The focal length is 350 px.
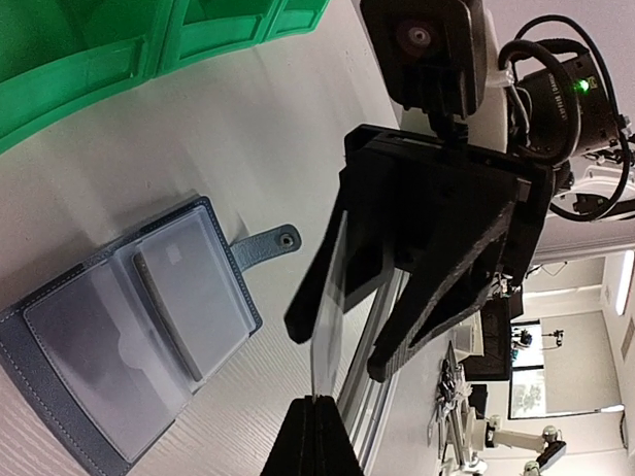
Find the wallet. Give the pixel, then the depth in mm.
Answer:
(91, 346), 139 mm

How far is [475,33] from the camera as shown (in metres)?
0.088

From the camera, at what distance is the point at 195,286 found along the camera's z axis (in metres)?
0.203

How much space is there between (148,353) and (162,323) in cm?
1.9

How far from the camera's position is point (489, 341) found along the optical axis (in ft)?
5.700

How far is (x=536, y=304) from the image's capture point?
14.289 ft

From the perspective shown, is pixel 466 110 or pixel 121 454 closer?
pixel 466 110

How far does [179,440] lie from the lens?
18.0 centimetres

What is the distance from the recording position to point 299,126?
0.350 meters

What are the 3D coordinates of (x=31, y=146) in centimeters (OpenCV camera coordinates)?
(-13.8, -4.4, 12.7)

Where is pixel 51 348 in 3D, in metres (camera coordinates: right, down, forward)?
(-0.120, 0.051, 0.121)

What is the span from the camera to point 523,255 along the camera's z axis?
0.479 ft

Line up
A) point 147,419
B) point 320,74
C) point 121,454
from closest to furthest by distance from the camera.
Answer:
1. point 121,454
2. point 147,419
3. point 320,74

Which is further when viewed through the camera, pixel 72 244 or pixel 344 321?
pixel 344 321

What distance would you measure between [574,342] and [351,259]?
542.2cm

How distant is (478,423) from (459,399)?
0.266 meters

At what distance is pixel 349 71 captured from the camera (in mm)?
503

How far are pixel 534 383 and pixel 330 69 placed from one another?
493.4 cm
